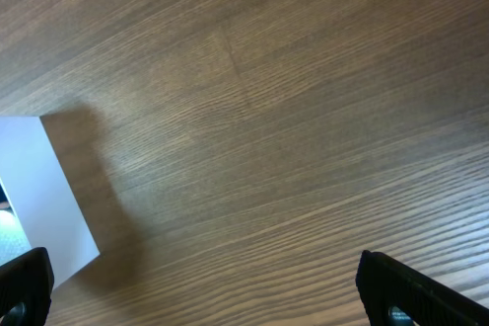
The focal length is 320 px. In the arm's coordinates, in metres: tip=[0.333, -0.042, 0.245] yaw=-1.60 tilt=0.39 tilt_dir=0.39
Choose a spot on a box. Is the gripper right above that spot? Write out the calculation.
Box: at (13, 136)
Where the gripper would land: (254, 162)
Gap right in the image ≈ -0.260 m
Gap up in the image ≈ 0.027 m
Image right, in the arm's axes = (cos(yaw), sin(yaw)) = (cos(-1.60), sin(-1.60)) = (-0.029, -1.000)
Image up, in the arm's axes = (-sin(yaw), cos(yaw)) = (1.000, -0.029)
Move = gap right · image right + gap up · image up = -0.260 · (-0.029, -1.000) + 0.027 · (1.000, -0.029) = (0.035, 0.259) m
Target = tip + move = (0.333, -0.042) + (0.035, 0.259) = (0.368, 0.217) m
Length of the move = √(0.035² + 0.259²) = 0.261 m
Lined up (within 0.02 m)? 0.261 ≥ 0.02, so no
